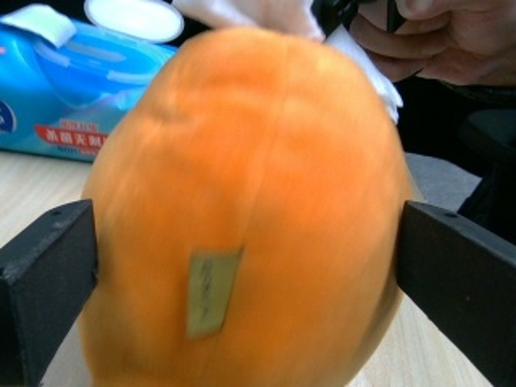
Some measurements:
What's the biggest dimension of the small sticker at pixel (212, 291)?
0.019 m
How far into the scene is the small sticker at pixel (212, 291), counting from the camera?
0.078 m
Depth reading at the fruit at pixel (244, 210)?
0.077 m
